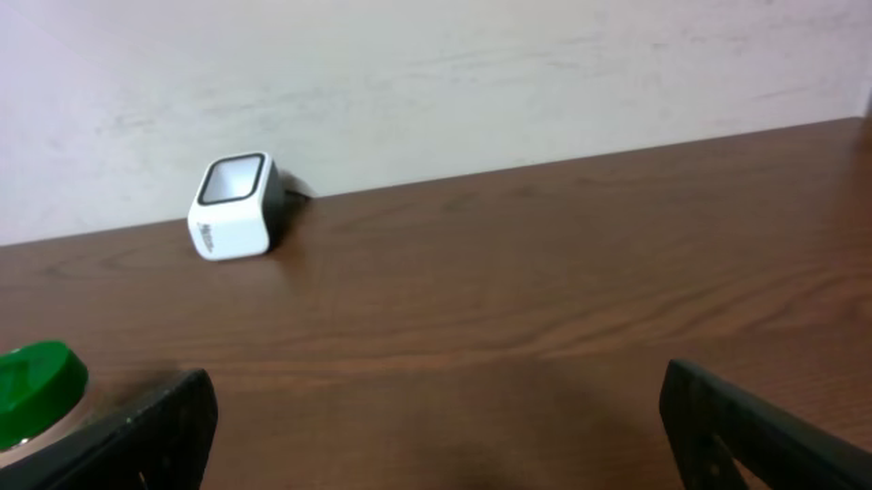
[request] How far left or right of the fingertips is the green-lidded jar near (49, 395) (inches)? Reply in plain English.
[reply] Lining my fingers up with the green-lidded jar near (49, 395) takes a sideways move of 8.4 inches left.
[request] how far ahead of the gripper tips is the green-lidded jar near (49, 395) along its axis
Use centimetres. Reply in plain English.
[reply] The approach-axis offset between the TCP and the green-lidded jar near (49, 395) is 11.4 centimetres.
